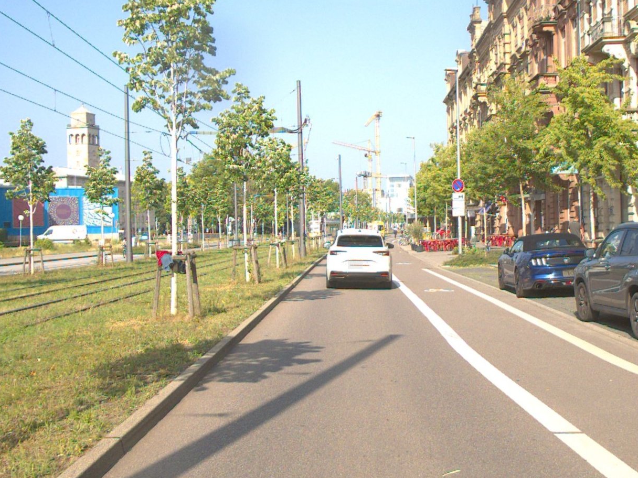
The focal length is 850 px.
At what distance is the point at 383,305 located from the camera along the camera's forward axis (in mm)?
16726

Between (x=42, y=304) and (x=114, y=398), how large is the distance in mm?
11901

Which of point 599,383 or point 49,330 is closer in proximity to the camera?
point 599,383

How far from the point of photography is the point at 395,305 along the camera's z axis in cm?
1672

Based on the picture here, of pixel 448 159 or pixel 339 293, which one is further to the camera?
pixel 448 159

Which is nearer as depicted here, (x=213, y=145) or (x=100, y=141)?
(x=213, y=145)

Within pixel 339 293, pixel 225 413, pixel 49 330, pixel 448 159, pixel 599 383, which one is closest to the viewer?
pixel 225 413

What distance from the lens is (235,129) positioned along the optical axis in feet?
78.0

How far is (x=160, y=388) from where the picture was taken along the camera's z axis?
776 centimetres

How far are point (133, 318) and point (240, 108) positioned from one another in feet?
38.2

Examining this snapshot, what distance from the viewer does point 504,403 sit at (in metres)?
7.76

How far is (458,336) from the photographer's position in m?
12.2

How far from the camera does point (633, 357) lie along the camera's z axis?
1032 centimetres

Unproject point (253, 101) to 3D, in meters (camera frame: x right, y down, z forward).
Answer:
(-1.84, -3.72, 24.04)

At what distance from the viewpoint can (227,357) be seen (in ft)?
33.7

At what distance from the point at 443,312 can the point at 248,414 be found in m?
8.79

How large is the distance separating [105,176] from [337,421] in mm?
39012

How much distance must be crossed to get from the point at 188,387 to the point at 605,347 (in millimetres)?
5891

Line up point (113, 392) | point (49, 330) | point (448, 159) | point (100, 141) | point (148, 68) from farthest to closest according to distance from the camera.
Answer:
point (448, 159) → point (100, 141) → point (148, 68) → point (49, 330) → point (113, 392)

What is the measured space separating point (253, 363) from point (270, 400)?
1.99 metres

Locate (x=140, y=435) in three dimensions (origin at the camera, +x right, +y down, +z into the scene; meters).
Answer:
(-1.31, 1.38, 6.30)

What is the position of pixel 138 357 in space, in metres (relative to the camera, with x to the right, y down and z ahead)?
(-2.05, 1.28, 9.73)

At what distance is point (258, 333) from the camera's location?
1241 cm
